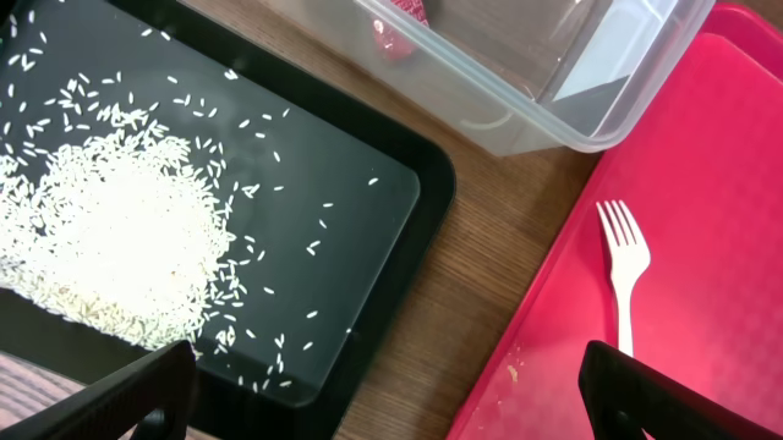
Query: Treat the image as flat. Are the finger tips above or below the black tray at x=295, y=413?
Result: above
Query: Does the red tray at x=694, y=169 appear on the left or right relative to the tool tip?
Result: right
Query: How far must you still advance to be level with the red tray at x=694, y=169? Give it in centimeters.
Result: 20.2 centimeters
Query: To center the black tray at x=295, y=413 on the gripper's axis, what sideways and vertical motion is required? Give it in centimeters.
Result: left: 5.8 centimeters, then down: 13.6 centimeters
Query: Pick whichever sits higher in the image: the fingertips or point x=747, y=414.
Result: the fingertips
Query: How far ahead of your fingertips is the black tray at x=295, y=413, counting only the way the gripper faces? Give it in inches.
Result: 3.6 inches
